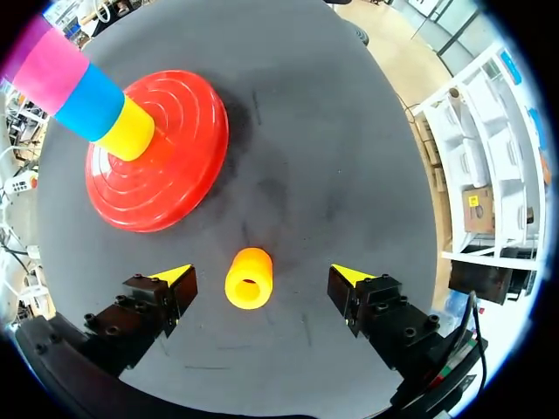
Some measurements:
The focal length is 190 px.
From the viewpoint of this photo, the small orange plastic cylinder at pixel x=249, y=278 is 9 centimetres away.
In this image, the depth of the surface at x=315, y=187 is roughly 15 centimetres.
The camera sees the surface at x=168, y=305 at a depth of 7 centimetres.
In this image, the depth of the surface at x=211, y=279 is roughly 14 centimetres.
